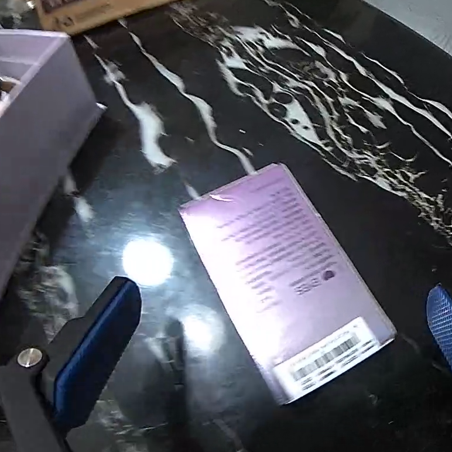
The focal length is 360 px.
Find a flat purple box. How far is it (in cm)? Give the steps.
Pixel: (283, 280)
Edges: (226, 310), (339, 245)
Span in pixels = √((339 - 226)² + (310 - 245)²) = 130 px
Actual span ≈ 5.1 cm
Distance = focal length · actual span / span in pixels = 360 · 5.1 / 130 = 14.1 cm
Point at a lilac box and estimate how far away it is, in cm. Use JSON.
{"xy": [7, 146], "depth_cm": 12.9}
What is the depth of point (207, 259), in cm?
13.6
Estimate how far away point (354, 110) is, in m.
0.203
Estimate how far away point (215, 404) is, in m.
0.119
